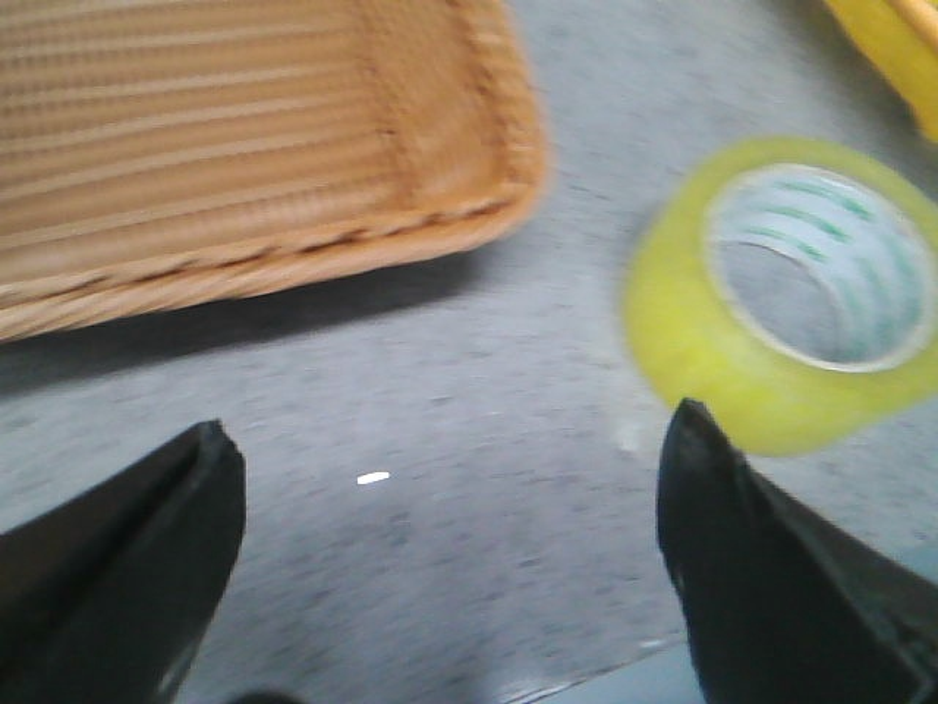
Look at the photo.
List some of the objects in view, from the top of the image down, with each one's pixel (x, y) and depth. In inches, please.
1. brown wicker basket: [156, 154], 10.9 in
2. yellow tape roll: [862, 230], 10.7 in

